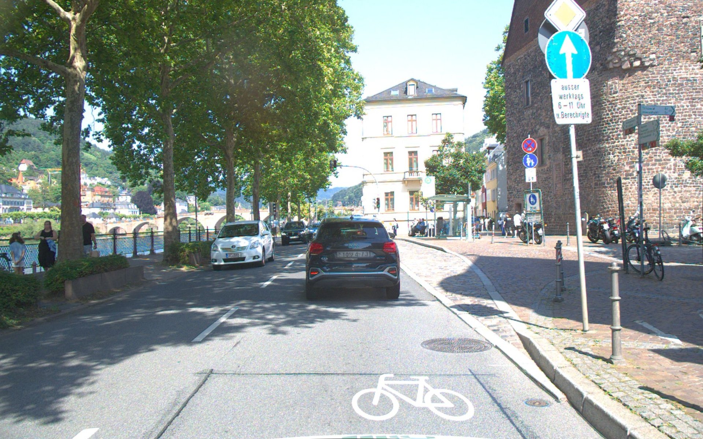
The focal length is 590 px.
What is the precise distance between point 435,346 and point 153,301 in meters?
7.41

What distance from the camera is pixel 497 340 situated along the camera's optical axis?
284 inches

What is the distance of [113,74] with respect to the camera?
66.2 ft

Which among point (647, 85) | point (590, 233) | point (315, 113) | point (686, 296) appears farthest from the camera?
point (647, 85)

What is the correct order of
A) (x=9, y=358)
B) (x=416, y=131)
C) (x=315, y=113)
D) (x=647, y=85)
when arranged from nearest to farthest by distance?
(x=9, y=358) → (x=315, y=113) → (x=647, y=85) → (x=416, y=131)

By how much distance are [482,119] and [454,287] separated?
66.4 meters

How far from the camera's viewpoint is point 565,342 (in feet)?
20.7

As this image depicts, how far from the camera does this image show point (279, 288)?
13092 millimetres

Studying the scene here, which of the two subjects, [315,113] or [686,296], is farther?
[315,113]

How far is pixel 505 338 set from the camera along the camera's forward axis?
7.28 metres

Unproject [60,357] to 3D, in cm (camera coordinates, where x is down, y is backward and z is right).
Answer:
(161, -704, -354)

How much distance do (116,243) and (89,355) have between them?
19.8 metres

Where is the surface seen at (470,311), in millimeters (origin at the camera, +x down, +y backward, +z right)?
(1433, -9253, 1771)

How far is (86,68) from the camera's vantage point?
14.8 metres

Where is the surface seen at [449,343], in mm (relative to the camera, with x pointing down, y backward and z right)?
(1485, -7234, 1129)

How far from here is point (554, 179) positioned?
42.8m

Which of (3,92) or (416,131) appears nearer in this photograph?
(3,92)

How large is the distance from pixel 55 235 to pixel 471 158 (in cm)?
2766

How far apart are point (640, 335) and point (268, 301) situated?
6.47 meters

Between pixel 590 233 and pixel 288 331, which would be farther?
pixel 590 233

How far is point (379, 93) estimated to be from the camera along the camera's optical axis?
66631mm

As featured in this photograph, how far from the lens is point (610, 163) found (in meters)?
35.9

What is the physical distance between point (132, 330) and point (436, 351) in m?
4.63
